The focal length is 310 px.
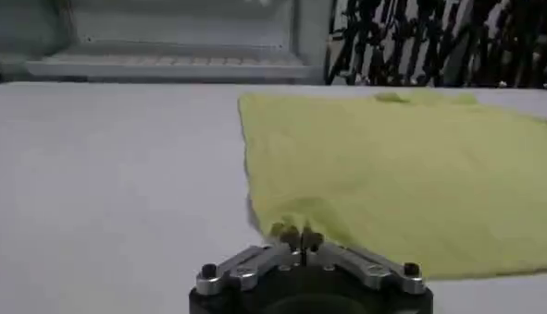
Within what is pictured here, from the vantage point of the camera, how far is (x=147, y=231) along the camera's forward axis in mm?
248

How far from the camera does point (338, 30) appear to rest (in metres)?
1.354

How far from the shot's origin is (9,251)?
0.224 metres

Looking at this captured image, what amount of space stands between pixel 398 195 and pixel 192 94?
401 mm

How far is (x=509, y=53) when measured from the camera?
134.0cm

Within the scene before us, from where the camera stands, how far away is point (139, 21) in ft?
4.109

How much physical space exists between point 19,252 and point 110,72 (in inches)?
35.20

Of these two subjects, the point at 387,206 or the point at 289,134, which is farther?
the point at 289,134

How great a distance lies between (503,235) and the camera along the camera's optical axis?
0.258 metres

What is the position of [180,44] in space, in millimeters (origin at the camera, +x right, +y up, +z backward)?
(-391, 470, -1296)

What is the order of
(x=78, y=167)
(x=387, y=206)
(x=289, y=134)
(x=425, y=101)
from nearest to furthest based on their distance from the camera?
(x=387, y=206) < (x=78, y=167) < (x=289, y=134) < (x=425, y=101)

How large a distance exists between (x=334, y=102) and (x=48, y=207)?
0.451m

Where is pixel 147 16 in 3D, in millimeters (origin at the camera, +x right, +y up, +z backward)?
(-506, 567, -1247)

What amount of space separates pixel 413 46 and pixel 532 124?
0.870 meters

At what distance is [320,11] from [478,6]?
2.565ft

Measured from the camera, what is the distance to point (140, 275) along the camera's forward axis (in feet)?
0.688

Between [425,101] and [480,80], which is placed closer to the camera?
[425,101]

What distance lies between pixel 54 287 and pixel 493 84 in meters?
1.560

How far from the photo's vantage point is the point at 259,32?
1344 mm

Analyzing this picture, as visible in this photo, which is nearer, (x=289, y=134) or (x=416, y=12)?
(x=289, y=134)

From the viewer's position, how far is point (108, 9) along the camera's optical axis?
1217mm

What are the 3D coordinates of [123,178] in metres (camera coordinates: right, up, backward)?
(-0.152, -0.022, -0.313)

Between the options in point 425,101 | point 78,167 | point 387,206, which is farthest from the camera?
point 425,101
